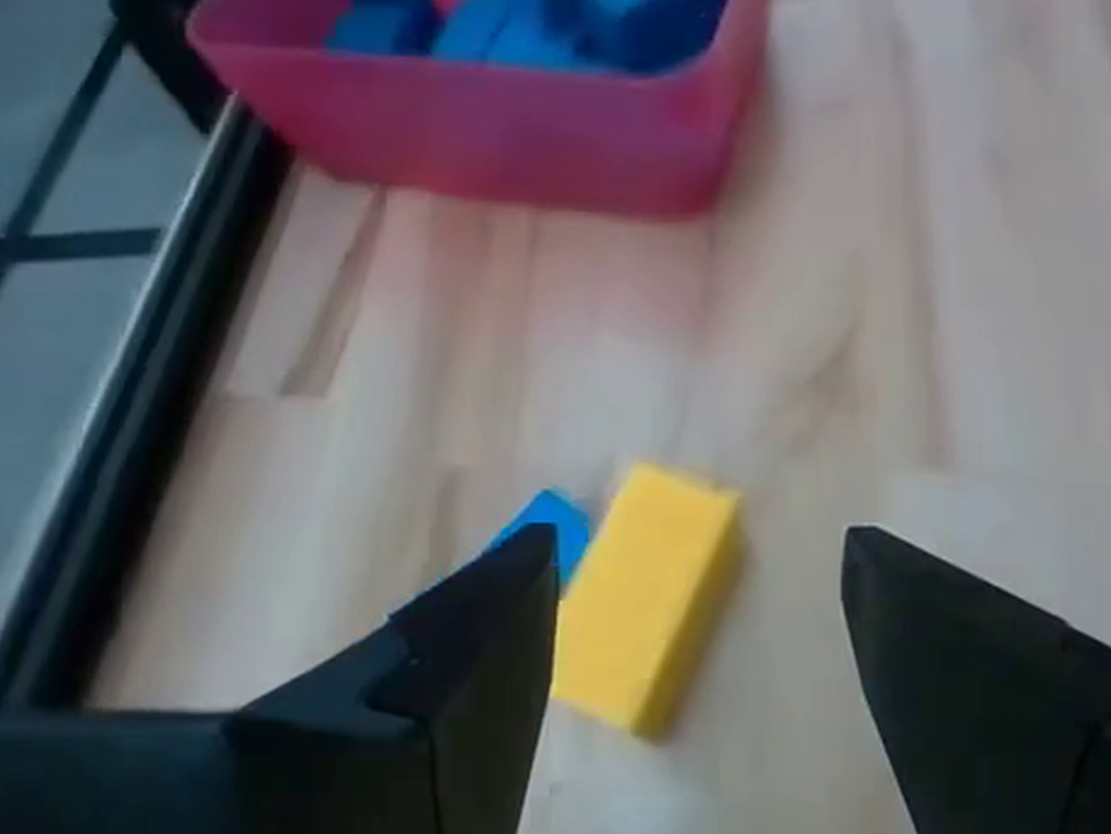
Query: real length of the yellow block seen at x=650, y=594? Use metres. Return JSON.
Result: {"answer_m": 0.063}
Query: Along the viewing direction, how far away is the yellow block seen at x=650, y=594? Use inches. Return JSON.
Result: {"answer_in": 7.5}
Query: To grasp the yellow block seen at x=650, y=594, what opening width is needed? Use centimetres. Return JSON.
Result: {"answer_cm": 3.9}
